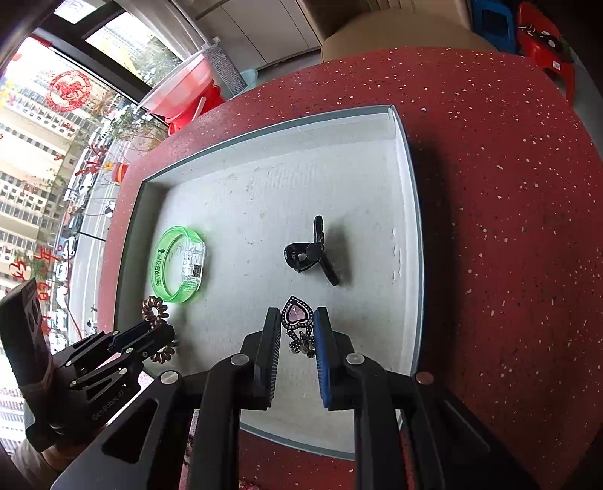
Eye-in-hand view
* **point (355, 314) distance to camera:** 136 millimeters
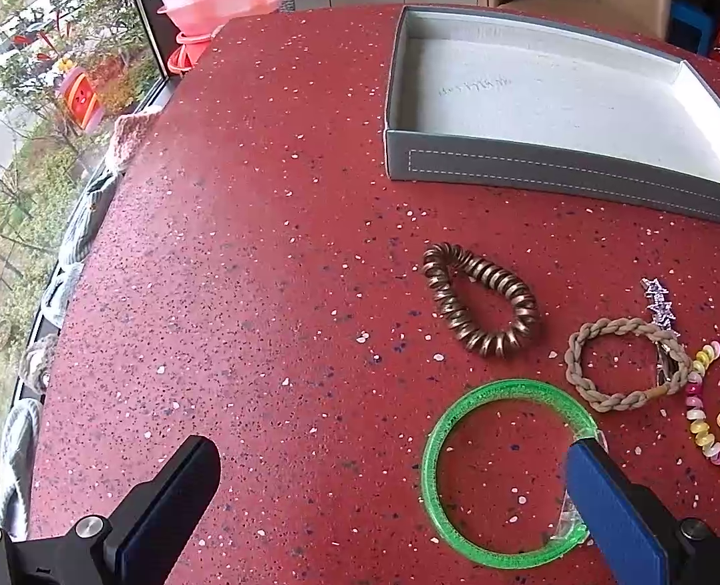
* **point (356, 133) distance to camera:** 259 millimeters
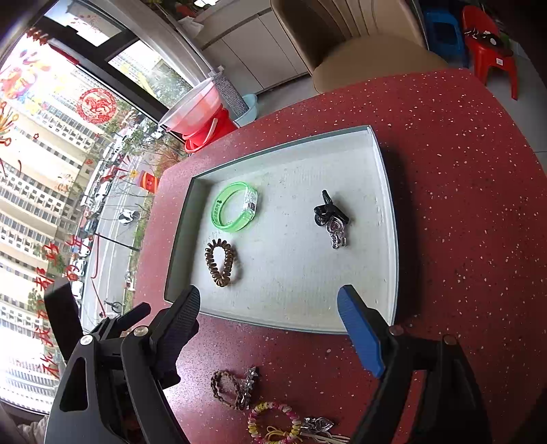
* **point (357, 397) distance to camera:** 141 millimeters
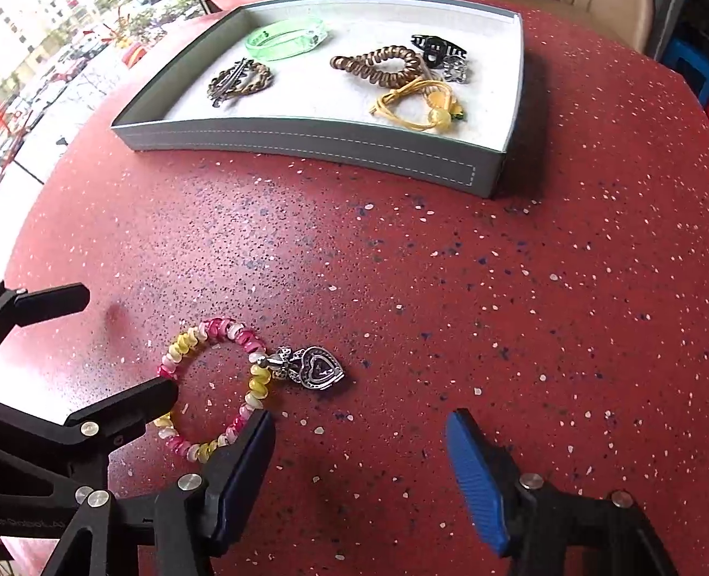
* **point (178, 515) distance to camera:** 55 millimeters
